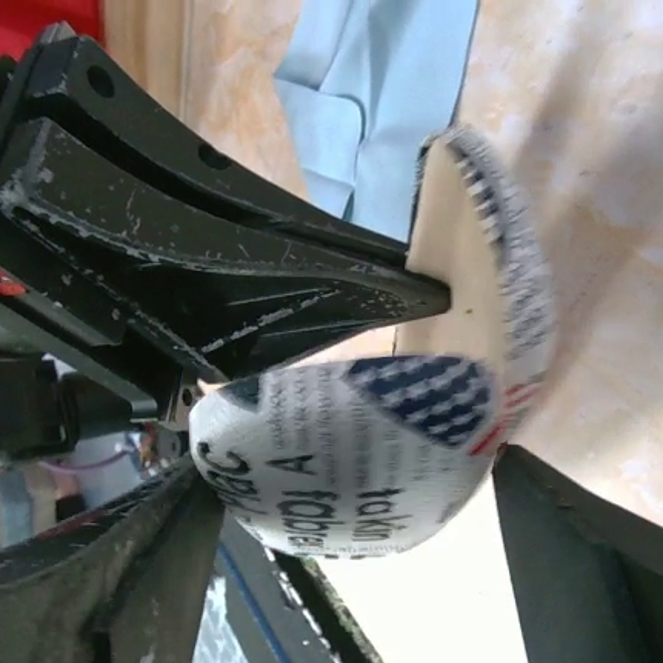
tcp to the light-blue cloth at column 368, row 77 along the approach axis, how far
17.9 cm

